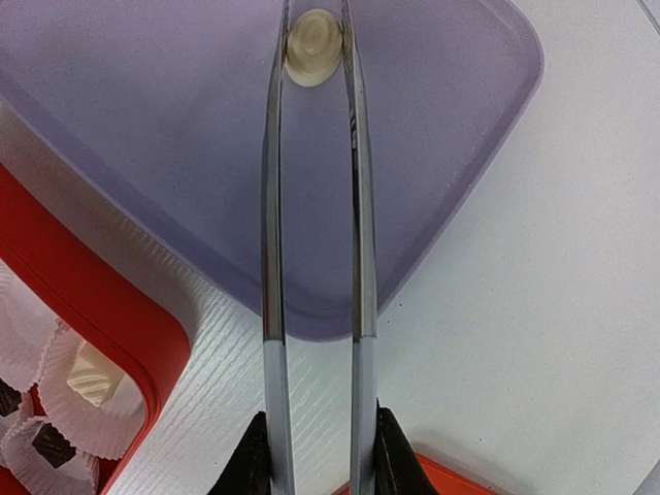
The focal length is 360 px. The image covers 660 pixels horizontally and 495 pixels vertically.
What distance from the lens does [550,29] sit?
6.66 inches

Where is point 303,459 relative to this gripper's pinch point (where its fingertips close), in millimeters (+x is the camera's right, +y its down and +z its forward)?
(-10, 73, 91)

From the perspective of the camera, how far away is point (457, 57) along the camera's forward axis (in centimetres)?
16.3

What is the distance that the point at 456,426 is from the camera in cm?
19.5

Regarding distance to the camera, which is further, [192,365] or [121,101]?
[192,365]

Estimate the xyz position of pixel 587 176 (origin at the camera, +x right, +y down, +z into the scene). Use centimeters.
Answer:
(17.3, -4.7, 18.4)

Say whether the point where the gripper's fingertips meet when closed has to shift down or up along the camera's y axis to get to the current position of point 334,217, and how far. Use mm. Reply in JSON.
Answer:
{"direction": "up", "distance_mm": 67}

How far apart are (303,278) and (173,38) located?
13.8 centimetres

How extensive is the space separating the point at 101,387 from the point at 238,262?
99 mm

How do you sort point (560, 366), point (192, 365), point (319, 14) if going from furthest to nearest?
point (560, 366) > point (192, 365) > point (319, 14)

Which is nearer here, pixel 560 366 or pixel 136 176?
pixel 136 176

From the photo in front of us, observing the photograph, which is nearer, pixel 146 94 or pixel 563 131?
pixel 146 94

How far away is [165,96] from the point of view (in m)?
0.149

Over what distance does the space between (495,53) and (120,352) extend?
234mm

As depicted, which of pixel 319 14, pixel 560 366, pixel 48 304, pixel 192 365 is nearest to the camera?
pixel 48 304

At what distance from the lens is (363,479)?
0.074 meters

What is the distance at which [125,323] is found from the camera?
0.126 metres

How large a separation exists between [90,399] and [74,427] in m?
0.023

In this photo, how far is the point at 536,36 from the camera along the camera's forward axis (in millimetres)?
161

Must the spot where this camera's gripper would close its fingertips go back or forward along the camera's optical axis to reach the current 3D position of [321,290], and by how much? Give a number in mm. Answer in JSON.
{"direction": "forward", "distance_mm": 77}

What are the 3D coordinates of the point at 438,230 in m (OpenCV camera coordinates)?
(0.057, -0.009, 0.169)

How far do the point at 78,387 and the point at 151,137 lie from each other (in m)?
0.134

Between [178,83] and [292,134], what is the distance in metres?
0.062

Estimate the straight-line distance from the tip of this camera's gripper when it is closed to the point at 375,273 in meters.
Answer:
0.091

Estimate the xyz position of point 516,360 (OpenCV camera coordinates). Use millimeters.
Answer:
(122, 71, 194)

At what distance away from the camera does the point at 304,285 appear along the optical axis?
0.554 ft

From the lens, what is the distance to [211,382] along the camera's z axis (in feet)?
0.562
